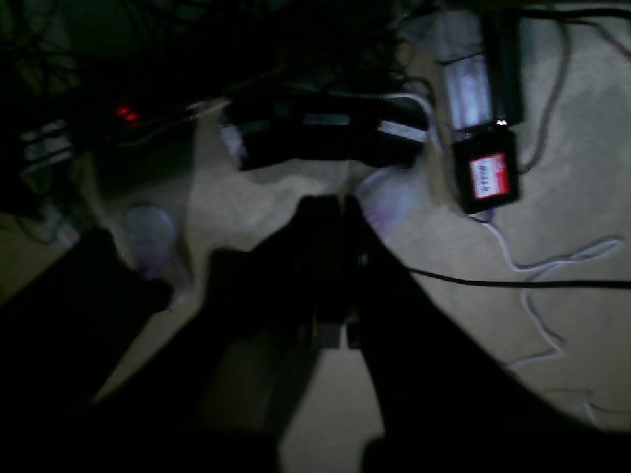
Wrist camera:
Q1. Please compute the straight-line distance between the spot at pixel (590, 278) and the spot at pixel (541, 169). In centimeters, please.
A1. 11.3 cm

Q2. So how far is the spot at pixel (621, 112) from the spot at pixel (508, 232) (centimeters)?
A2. 10.5 cm

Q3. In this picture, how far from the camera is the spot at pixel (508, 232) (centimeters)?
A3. 27.8 cm

